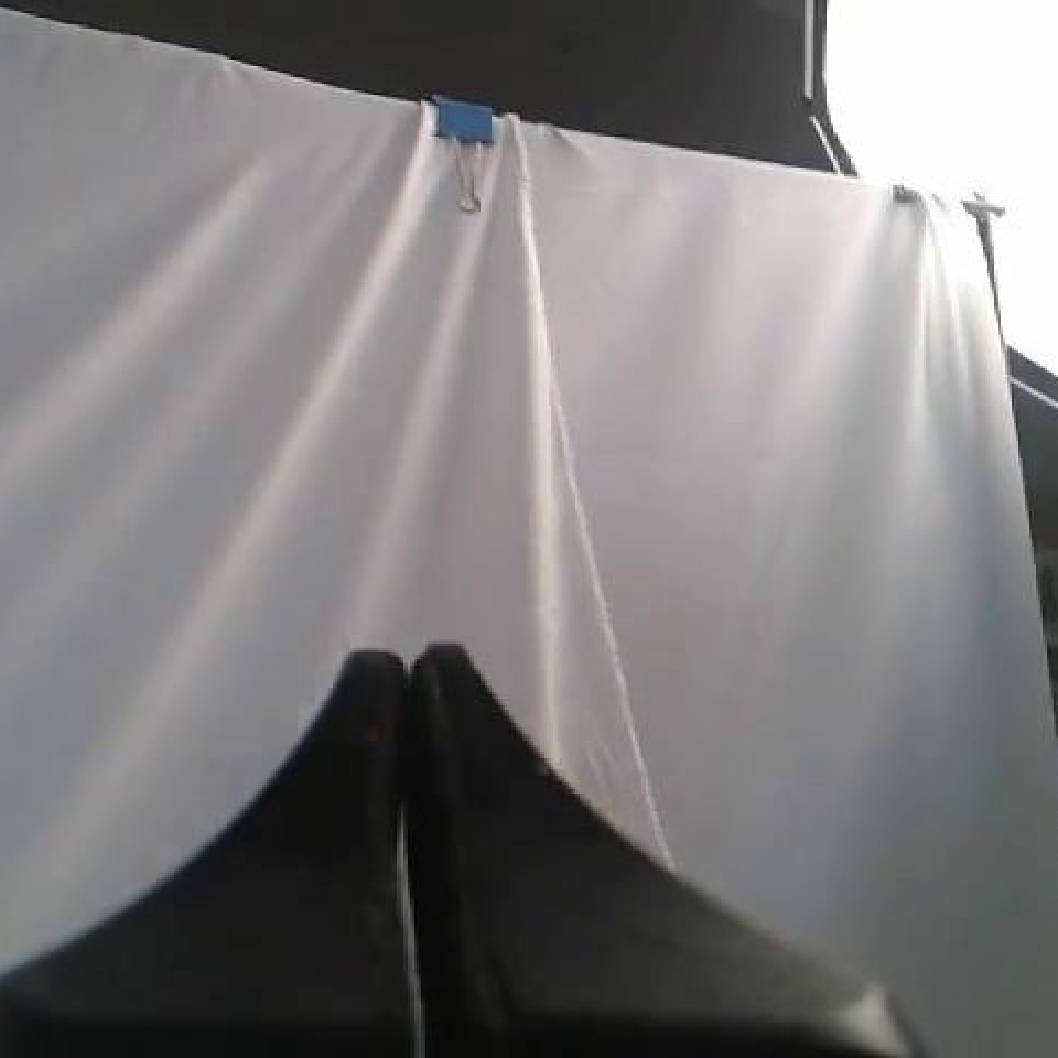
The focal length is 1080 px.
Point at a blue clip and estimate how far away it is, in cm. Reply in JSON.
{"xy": [463, 122], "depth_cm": 86.5}
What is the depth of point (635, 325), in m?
0.915
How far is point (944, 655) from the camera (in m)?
1.003
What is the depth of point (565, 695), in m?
0.840
